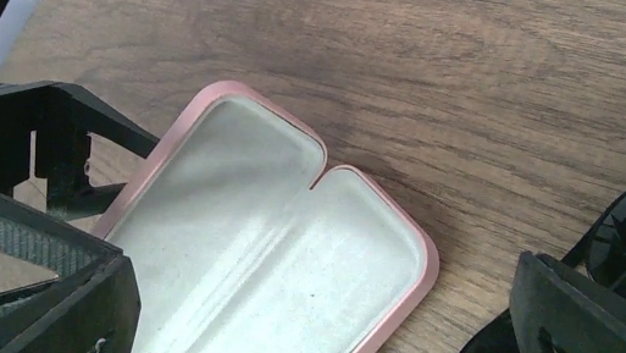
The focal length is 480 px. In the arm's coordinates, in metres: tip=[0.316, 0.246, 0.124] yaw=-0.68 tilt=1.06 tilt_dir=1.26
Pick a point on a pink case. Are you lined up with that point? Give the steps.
Pink case: pixel (282, 266)
Going straight down, the gripper lands at: (480, 327)
Offset right in the image ≈ -0.089 m
Offset up in the image ≈ 0.030 m
Image right, in the arm's axes = (cos(yaw), sin(yaw)) = (cos(-0.68), sin(-0.68)) = (0.778, -0.629)
Image up, in the arm's axes = (-sin(yaw), cos(yaw)) = (0.629, 0.778)
Move = offset right × image right + offset up × image up = -0.089 × (0.778, -0.629) + 0.030 × (0.629, 0.778) = (-0.050, 0.079) m
Goal = tip + move = (0.316, 0.246) + (-0.050, 0.079) = (0.266, 0.325) m
Distance to move = √((-0.050)² + 0.079²) = 0.093 m
Lined up (within 0.02 m)? 0.093 ≥ 0.02, so no
